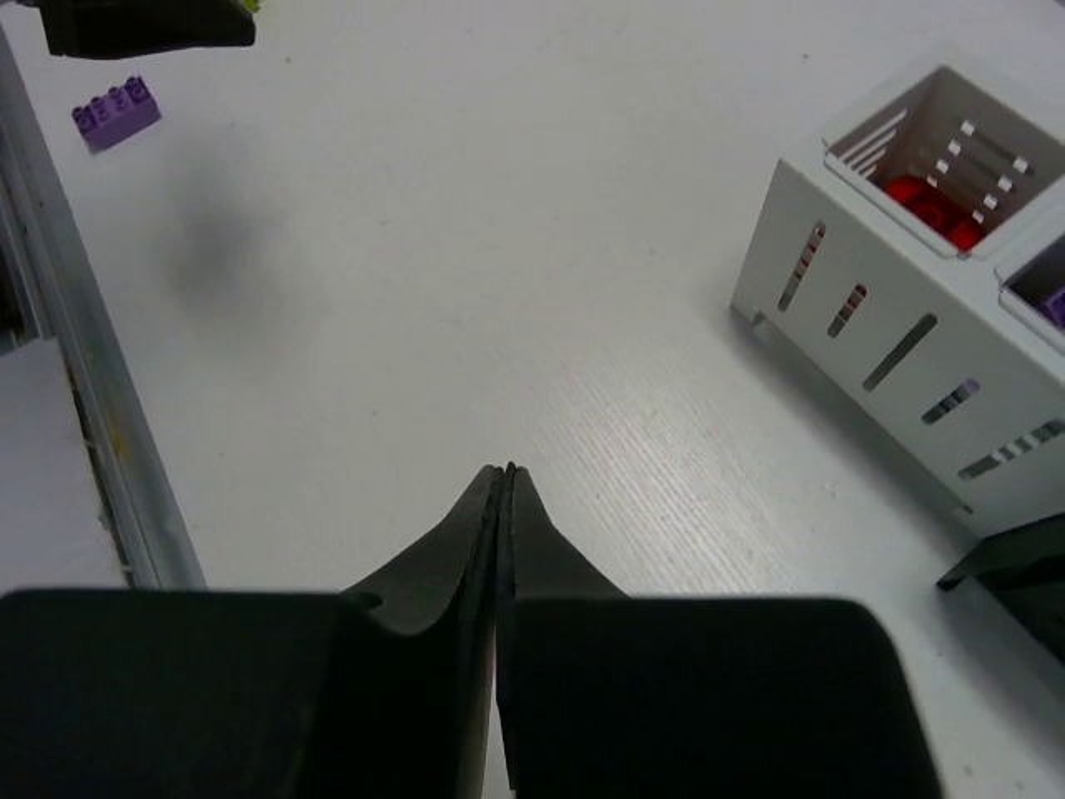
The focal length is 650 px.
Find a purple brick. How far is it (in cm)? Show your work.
Pixel: (117, 115)
Opposite edges: (82, 133), (150, 95)
Apparent size = √((150 - 82)² + (133 - 95)²) = 78 px
True size ≈ 6.1 cm
Depth = focal length · true size / apparent size = 650 · 6.1 / 78 = 50.8 cm
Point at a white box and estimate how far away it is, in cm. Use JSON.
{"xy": [926, 328], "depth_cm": 27.6}
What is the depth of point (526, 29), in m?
0.518
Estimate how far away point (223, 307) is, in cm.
45.5
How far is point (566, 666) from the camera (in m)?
0.032
